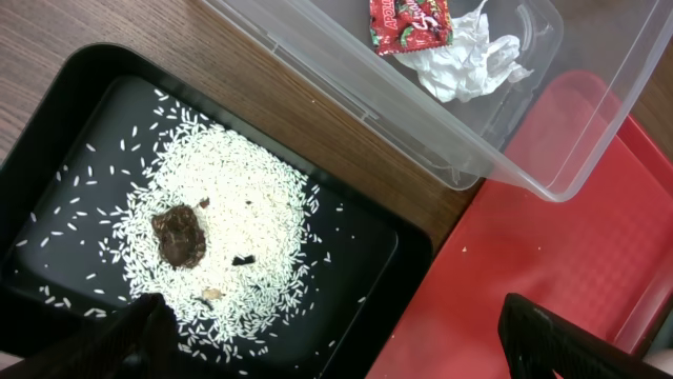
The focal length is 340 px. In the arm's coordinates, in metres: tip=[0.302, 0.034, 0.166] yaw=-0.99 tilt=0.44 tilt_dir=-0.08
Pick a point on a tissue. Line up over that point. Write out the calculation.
Tissue: at (464, 68)
Spot straight below the gripper: (272, 209)
Offset right in the image ≈ 0.133 m
Offset up in the image ≈ 0.104 m
Image right, in the arm's axes = (cos(yaw), sin(yaw)) = (cos(-0.99), sin(-0.99)) = (0.549, -0.836)
Image up, in the arm's axes = (-sin(yaw), cos(yaw)) = (0.836, 0.549)
Move = offset right × image right + offset up × image up = 0.133 × (0.549, -0.836) + 0.104 × (0.836, 0.549) = (0.160, -0.054) m
Goal = tip + move = (0.302, 0.034) + (0.160, -0.054) = (0.462, -0.020) m
Distance to move = √(0.160² + (-0.054)²) = 0.169 m
Lined up before moving (within 0.02 m)? 0.169 ≥ 0.02, so no
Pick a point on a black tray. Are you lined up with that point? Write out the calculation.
Black tray: at (99, 101)
Spot straight below the gripper: (272, 209)
Offset right in the image ≈ -0.111 m
Offset up in the image ≈ 0.075 m
Image right, in the arm's axes = (cos(yaw), sin(yaw)) = (cos(-0.99), sin(-0.99)) = (0.549, -0.836)
Image up, in the arm's axes = (-sin(yaw), cos(yaw)) = (0.836, 0.549)
Move = offset right × image right + offset up × image up = -0.111 × (0.549, -0.836) + 0.075 × (0.836, 0.549) = (0.002, 0.134) m
Goal = tip + move = (0.302, 0.034) + (0.002, 0.134) = (0.304, 0.168) m
Distance to move = √(0.002² + 0.134²) = 0.134 m
Lined up (within 0.02 m)? 0.134 ≥ 0.02, so no
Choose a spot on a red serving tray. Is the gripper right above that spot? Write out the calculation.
Red serving tray: at (578, 253)
Spot straight below the gripper: (272, 209)
Offset right in the image ≈ 0.322 m
Offset up in the image ≈ -0.061 m
Image right, in the arm's axes = (cos(yaw), sin(yaw)) = (cos(-0.99), sin(-0.99)) = (0.549, -0.836)
Image up, in the arm's axes = (-sin(yaw), cos(yaw)) = (0.836, 0.549)
Move = offset right × image right + offset up × image up = 0.322 × (0.549, -0.836) + (-0.061) × (0.836, 0.549) = (0.126, -0.303) m
Goal = tip + move = (0.302, 0.034) + (0.126, -0.303) = (0.428, -0.269) m
Distance to move = √(0.126² + (-0.303)²) = 0.328 m
Lined up (within 0.02 m)? 0.328 ≥ 0.02, so no
